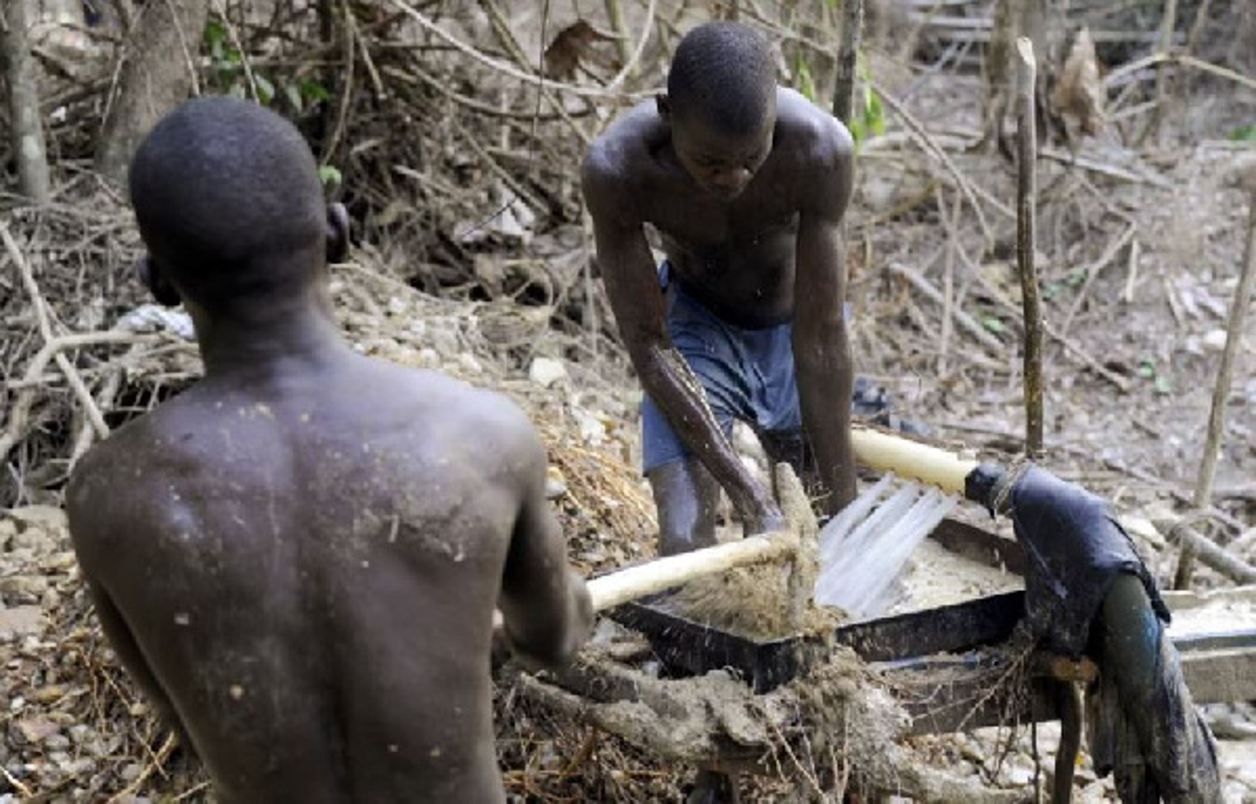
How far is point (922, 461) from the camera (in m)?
3.80
